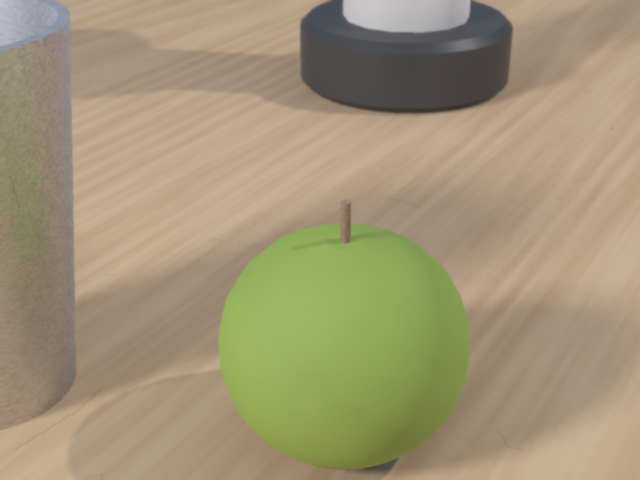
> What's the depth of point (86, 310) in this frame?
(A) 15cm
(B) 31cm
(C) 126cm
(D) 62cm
(B)
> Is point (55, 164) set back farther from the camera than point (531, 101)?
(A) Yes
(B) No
(B)
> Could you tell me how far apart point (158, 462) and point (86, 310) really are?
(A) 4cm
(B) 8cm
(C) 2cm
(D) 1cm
(B)
